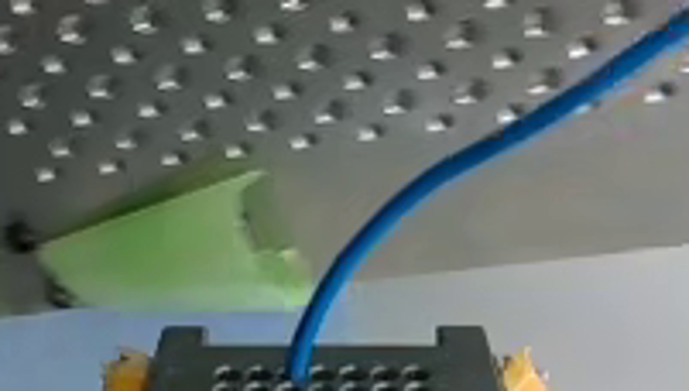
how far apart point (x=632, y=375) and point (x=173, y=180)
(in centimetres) Approx. 23.4 cm
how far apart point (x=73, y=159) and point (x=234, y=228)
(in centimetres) Approx. 5.3 cm
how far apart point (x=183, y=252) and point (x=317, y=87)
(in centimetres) Approx. 7.3 cm
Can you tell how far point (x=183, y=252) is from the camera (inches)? Approx. 12.7 in
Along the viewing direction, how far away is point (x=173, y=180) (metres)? Approx. 0.318 m
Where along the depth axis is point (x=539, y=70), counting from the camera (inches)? Approx. 11.5 in
